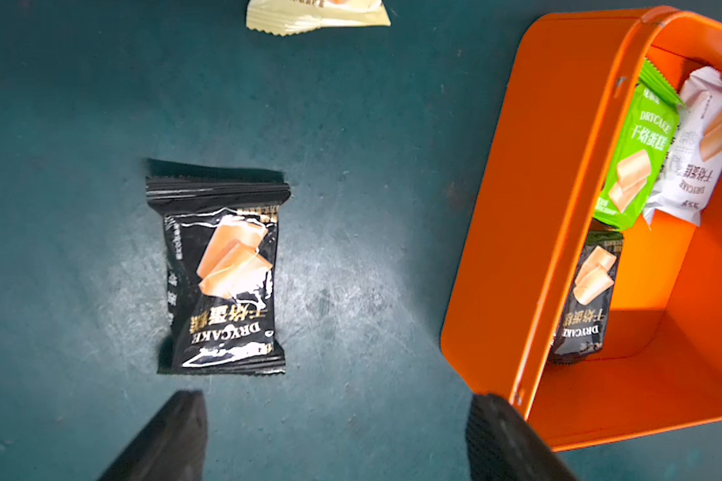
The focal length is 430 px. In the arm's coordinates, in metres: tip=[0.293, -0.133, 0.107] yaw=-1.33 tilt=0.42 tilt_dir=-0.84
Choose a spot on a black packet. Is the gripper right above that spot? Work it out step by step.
Black packet: pixel (223, 269)
Going straight down, the gripper lands at: (264, 259)
Error right in the image ≈ -0.016 m
Error up in the image ≈ 0.000 m
Image right, in the arm's axes = (cos(yaw), sin(yaw)) = (cos(-1.33), sin(-1.33)) = (0.238, -0.971)
Image up, in the arm's axes = (-sin(yaw), cos(yaw)) = (0.971, 0.238)
Move = error right * image right + error up * image up = -0.016 * (0.238, -0.971) + 0.000 * (0.971, 0.238) = (-0.004, 0.016) m
New position = tip + move = (0.293, -0.133) + (-0.004, 0.016) = (0.289, -0.117) m
Length of the move = sqrt((-0.004)^2 + 0.016^2) = 0.016 m
Lined up (within 0.02 m)? 0.016 < 0.02, so yes
